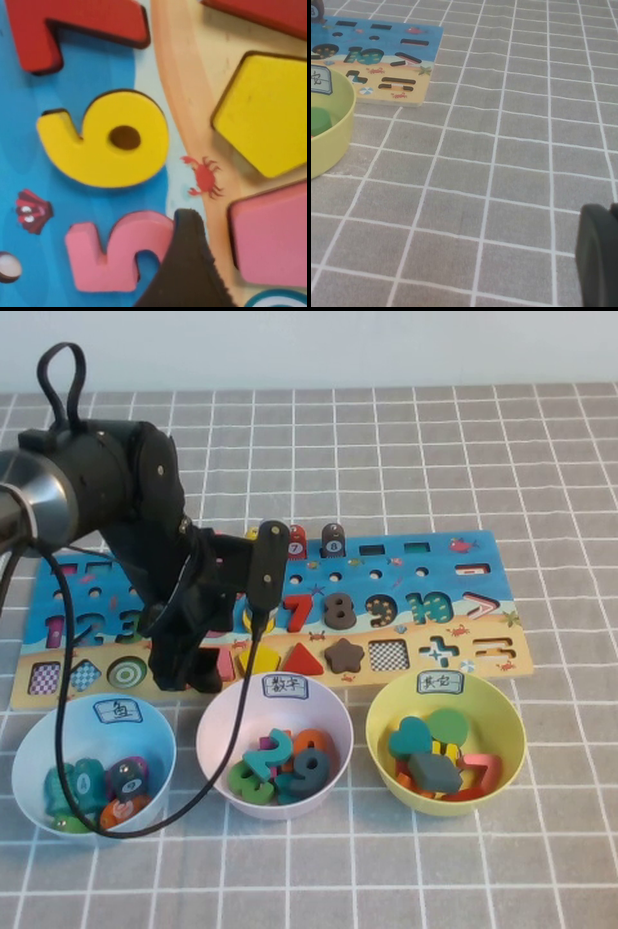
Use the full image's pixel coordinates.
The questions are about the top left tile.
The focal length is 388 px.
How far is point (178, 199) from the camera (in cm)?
12.5
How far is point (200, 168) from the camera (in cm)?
12.2
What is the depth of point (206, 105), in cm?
11.8
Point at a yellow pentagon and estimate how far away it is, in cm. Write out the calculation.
Pixel: (277, 112)
Opposite edges: (269, 177), (285, 56)
Size in the image = √((285 − 269)² + (177 − 56)²) = 122 px
Physical size ≈ 3.5 cm
Distance from the camera = focal length × physical size ÷ size in the image = 388 × 3.5 ÷ 122 = 11.1 cm
